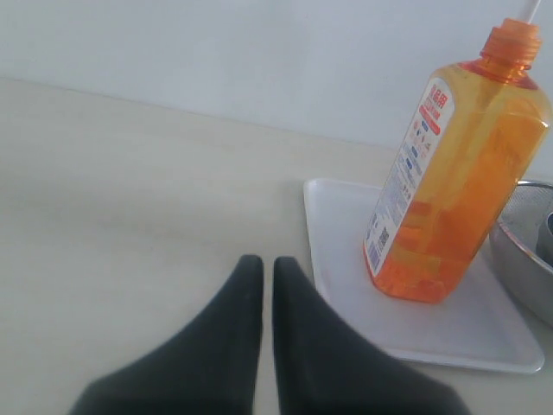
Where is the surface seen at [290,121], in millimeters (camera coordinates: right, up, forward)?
(25, 106, 675)

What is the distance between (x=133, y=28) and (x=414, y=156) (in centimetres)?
43.4

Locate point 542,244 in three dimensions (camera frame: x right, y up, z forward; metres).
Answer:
(0.264, -0.056, 0.425)

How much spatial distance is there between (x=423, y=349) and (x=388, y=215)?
0.117 meters

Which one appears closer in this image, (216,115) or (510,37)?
(510,37)

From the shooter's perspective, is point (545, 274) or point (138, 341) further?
point (545, 274)

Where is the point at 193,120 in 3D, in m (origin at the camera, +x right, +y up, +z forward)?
(-0.124, 0.102, 0.642)

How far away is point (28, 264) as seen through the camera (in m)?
0.349

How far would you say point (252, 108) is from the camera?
661 millimetres

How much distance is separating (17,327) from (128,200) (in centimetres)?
17.0

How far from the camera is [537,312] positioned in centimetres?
40.4

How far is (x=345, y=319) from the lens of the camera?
1.219 ft

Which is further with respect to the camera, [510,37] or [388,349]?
[388,349]

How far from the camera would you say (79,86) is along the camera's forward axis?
634mm

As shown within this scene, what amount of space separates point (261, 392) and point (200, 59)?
0.466 m

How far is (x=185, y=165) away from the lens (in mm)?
527

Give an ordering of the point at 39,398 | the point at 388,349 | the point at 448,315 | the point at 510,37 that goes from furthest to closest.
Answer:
the point at 448,315 > the point at 388,349 > the point at 510,37 > the point at 39,398

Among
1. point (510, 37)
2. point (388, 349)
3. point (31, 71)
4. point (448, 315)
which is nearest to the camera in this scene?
point (510, 37)

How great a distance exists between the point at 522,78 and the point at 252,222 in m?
0.277

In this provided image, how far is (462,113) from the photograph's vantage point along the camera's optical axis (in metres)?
0.307

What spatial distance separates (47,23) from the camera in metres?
0.583

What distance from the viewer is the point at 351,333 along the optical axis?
0.072 metres

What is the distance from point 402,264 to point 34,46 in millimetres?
566
